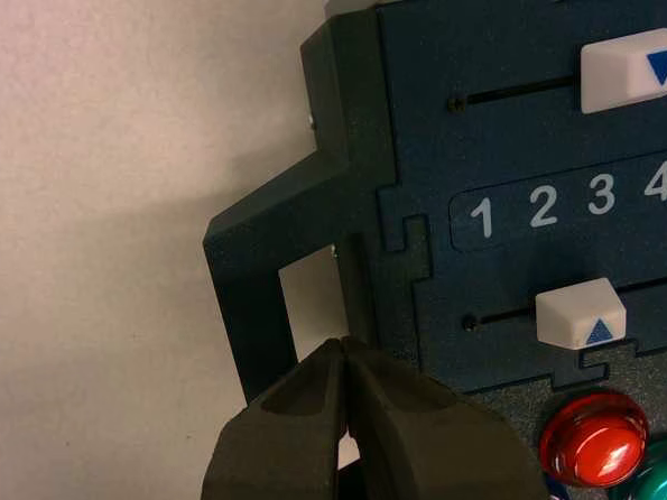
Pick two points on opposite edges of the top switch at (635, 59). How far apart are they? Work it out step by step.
Real size ≈ 1.2 cm
Endpoints: (630, 36), (644, 100)
Size in the image = √((644 − 630)² + (100 − 36)²) = 66 px
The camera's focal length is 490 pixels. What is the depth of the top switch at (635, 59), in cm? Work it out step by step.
Distance = focal length × real size / size in the image = 490 × 1.2 / 66 = 8.9 cm
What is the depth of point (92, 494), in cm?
19.4
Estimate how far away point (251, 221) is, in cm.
10.5
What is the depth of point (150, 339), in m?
0.17
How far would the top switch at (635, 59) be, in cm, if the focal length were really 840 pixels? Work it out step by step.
Distance = focal length × real size / size in the image = 840 × 1.2 / 66 = 15.3 cm
